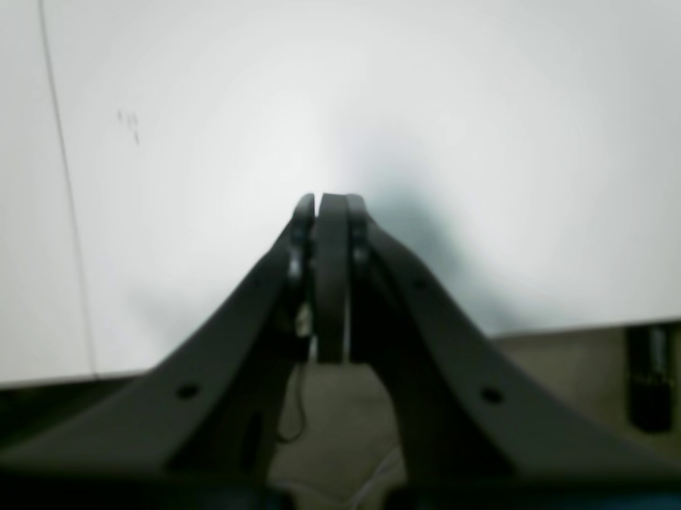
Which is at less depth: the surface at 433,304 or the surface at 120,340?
the surface at 433,304
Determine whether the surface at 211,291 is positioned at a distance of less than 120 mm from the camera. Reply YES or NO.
NO
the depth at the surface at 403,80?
approx. 180 mm
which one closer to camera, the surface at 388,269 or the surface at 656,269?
the surface at 388,269
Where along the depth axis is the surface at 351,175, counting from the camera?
approx. 185 mm
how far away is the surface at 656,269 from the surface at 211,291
approx. 212 mm
